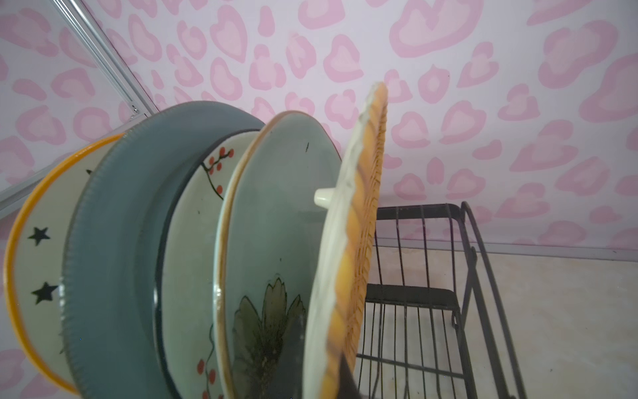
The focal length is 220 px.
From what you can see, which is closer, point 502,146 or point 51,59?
point 502,146

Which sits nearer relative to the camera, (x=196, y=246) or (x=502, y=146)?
(x=196, y=246)

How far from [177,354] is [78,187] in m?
0.131

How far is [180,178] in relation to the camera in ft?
0.392

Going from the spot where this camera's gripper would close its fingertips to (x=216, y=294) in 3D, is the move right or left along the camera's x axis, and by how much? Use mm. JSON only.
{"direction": "left", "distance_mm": 34}

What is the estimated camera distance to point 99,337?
8.7 cm

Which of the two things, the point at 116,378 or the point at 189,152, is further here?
the point at 189,152

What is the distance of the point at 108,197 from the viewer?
0.100 meters

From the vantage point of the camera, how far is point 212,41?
399 millimetres

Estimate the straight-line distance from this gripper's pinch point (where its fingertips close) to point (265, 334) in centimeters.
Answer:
3.9

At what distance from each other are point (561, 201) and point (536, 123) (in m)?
0.144

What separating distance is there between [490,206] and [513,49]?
0.787 feet

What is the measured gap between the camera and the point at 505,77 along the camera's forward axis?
11.42 inches

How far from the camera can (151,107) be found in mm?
531

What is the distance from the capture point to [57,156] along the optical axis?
1.378ft

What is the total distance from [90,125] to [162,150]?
52.1cm

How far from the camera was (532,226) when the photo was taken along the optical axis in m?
0.398

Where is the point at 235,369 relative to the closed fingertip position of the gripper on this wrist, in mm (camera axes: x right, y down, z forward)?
(-29, 14, -4)

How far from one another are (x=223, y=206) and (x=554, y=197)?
1.642 feet

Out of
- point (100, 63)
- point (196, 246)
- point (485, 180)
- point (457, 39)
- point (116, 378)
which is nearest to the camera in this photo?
point (116, 378)

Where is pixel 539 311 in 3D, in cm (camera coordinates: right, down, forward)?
(34.3, 15.7, 33.3)

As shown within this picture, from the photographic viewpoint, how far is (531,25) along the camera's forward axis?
255mm

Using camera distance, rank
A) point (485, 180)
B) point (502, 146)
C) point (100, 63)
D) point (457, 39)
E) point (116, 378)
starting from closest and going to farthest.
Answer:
point (116, 378)
point (457, 39)
point (502, 146)
point (485, 180)
point (100, 63)

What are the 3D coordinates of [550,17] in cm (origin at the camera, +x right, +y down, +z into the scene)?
(26.6, -18.8, 24.6)

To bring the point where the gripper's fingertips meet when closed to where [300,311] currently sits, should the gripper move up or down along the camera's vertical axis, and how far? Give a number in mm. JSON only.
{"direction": "down", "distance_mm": 24}

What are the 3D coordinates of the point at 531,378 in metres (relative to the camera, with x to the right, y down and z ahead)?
(0.287, 0.216, 0.288)

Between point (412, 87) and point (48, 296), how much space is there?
0.427 m
